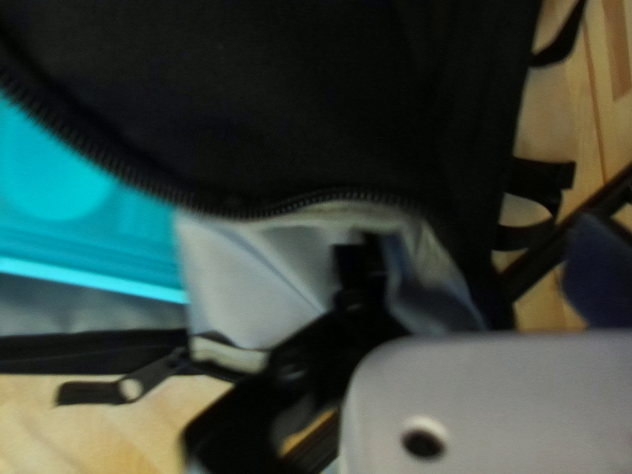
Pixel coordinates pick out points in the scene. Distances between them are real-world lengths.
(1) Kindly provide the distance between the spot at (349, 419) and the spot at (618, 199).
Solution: Around 0.493 meters, point to point.
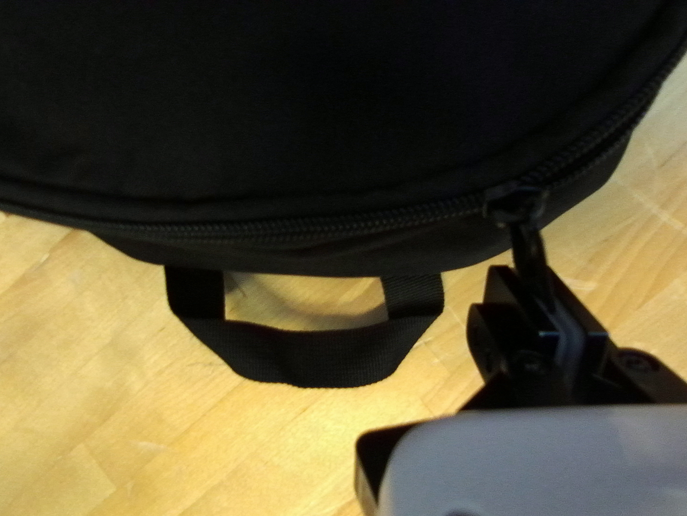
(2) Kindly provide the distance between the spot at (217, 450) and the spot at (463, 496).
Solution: Around 0.184 meters, point to point.
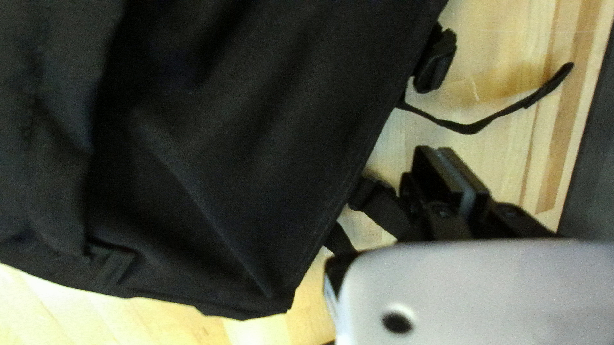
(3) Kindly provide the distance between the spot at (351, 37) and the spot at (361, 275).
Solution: Around 0.115 meters, point to point.
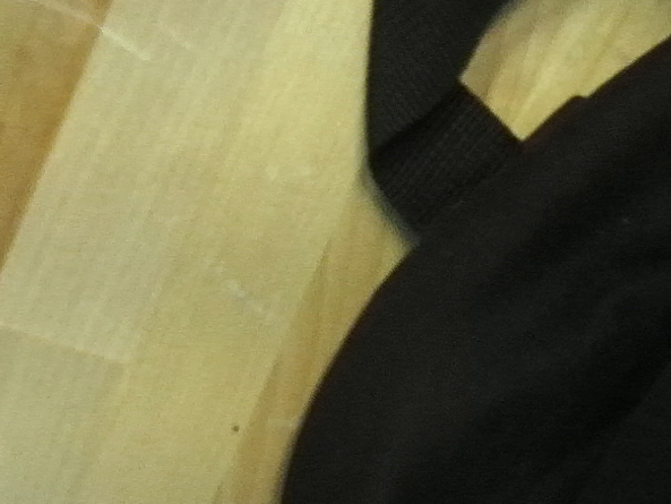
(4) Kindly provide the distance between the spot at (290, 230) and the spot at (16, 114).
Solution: Around 0.056 meters, point to point.
